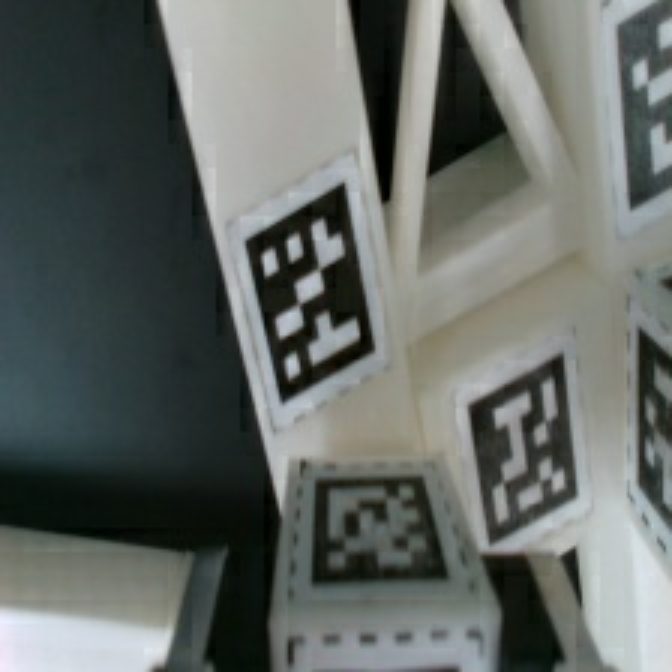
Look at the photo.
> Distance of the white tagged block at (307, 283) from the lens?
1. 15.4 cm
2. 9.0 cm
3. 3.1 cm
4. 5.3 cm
2.
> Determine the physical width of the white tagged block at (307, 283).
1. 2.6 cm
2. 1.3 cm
1.
